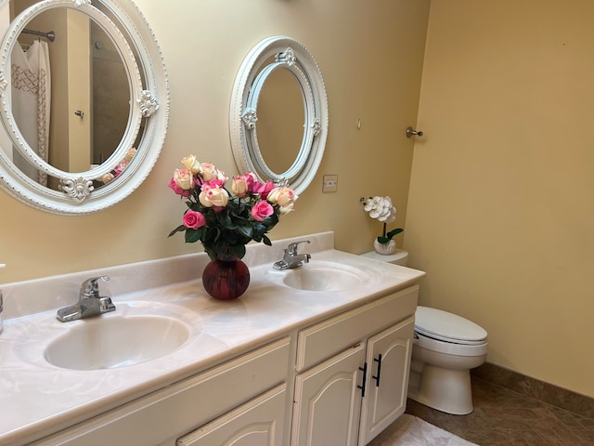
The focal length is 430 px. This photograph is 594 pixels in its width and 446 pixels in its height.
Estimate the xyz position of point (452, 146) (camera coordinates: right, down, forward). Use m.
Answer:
(0.93, -0.46, 2.56)

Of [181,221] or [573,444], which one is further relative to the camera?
[573,444]

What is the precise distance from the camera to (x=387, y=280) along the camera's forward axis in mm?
1698

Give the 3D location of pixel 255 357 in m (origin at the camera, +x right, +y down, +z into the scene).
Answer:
(-0.11, 0.35, 1.13)

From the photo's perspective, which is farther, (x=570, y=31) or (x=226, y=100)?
(x=570, y=31)

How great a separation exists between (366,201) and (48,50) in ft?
5.33

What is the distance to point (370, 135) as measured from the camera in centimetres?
229

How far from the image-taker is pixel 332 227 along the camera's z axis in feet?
7.09

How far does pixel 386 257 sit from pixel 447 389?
74cm

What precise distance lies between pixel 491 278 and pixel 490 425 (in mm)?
783

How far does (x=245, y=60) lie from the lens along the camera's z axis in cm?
161

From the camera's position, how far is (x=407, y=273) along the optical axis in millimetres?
1801

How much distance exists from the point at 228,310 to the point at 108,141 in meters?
0.61

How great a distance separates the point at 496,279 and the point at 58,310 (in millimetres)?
2209

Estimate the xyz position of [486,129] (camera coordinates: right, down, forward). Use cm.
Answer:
(107, -53, 243)

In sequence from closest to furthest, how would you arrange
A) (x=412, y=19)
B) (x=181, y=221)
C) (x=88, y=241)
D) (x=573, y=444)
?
(x=88, y=241) < (x=181, y=221) < (x=573, y=444) < (x=412, y=19)

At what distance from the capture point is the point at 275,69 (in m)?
1.73

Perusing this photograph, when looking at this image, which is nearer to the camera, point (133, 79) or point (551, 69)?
point (133, 79)

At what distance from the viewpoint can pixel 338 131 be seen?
6.83ft

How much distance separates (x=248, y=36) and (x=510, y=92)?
153 centimetres

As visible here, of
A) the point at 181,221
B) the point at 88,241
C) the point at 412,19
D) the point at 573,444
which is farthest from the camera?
the point at 412,19

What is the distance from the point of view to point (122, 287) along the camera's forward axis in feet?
4.38

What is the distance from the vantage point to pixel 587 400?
223 centimetres
